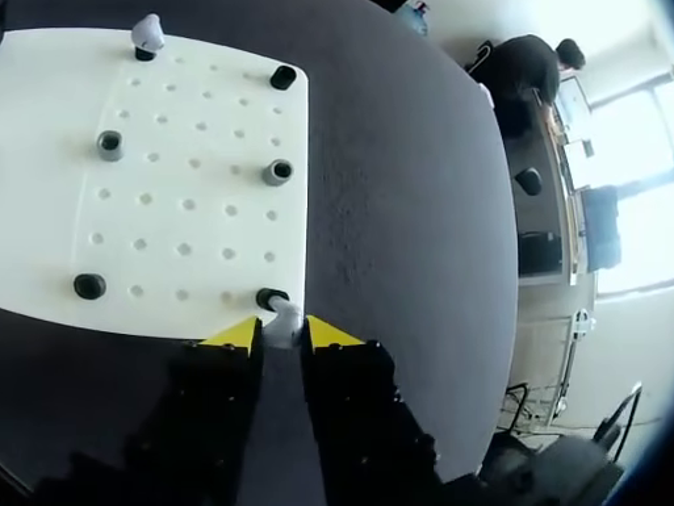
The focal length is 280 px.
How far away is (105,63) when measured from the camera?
3.08 inches

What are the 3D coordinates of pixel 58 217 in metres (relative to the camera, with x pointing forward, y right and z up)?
(0.071, -0.114, 0.011)

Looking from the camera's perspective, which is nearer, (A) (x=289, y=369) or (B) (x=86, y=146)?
(B) (x=86, y=146)

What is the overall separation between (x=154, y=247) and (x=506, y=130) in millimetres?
2115

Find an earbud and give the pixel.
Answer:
(283, 320)

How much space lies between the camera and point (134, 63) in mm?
88

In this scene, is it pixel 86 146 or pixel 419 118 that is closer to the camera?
pixel 86 146

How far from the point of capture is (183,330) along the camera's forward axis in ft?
0.340

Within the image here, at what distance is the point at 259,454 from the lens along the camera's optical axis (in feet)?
0.402

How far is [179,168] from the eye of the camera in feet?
0.346

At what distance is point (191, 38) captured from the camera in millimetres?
111

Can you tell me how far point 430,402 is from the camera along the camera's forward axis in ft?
0.693

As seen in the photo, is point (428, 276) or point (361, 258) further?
point (428, 276)

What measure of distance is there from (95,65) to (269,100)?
104mm

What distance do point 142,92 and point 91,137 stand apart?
0.113ft

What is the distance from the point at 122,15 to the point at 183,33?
0.048 metres

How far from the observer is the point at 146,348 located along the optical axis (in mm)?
96

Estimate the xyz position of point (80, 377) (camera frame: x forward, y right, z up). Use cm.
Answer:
(7.4, -10.8, -6.2)
